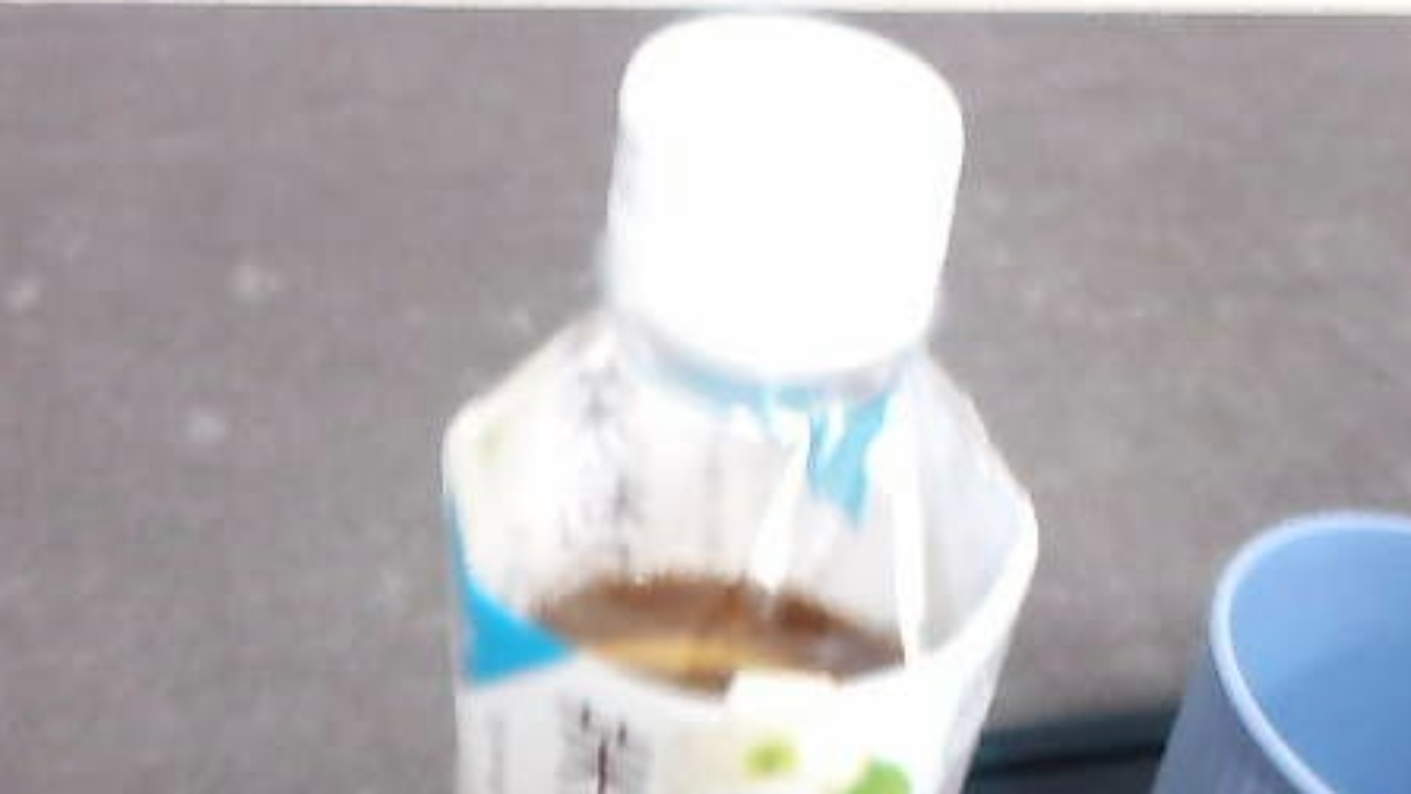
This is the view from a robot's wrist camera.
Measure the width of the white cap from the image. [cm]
approximately 3.1 cm
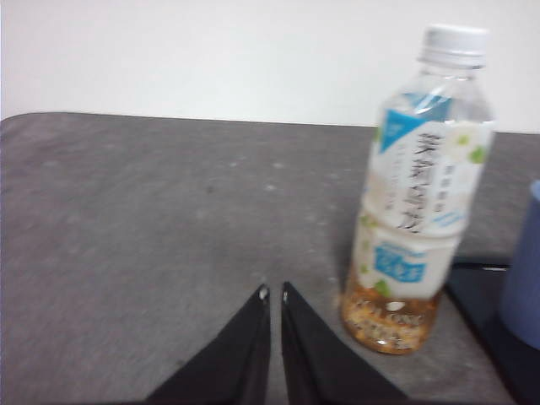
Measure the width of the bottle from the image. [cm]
approximately 5.9 cm
